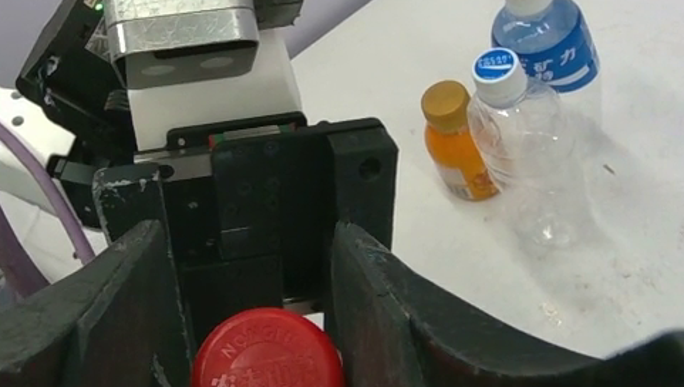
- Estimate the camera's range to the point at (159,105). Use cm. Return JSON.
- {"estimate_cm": 21}
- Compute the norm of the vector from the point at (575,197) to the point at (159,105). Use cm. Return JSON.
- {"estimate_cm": 40}
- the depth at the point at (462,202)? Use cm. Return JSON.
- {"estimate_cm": 61}
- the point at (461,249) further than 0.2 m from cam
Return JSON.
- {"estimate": true}
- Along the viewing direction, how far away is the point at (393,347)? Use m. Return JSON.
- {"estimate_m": 0.08}
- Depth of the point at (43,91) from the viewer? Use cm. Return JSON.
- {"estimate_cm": 26}
